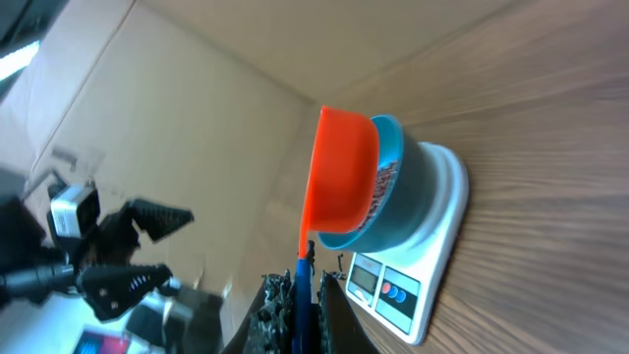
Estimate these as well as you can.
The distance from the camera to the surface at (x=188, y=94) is 103.1 centimetres.
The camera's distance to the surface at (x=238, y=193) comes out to 112.9 centimetres.
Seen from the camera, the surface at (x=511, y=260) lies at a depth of 27.6 centimetres.
